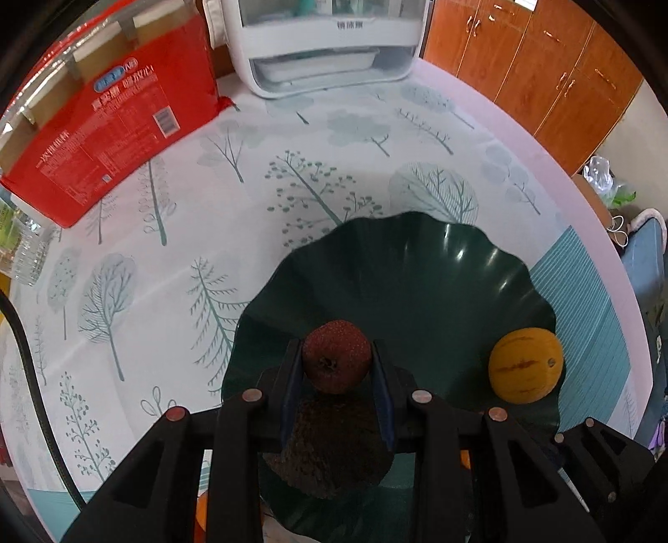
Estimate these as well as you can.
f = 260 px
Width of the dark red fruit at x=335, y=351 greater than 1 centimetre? yep
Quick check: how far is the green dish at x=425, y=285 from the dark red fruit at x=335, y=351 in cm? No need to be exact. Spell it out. nine centimetres
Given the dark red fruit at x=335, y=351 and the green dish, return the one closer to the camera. the dark red fruit
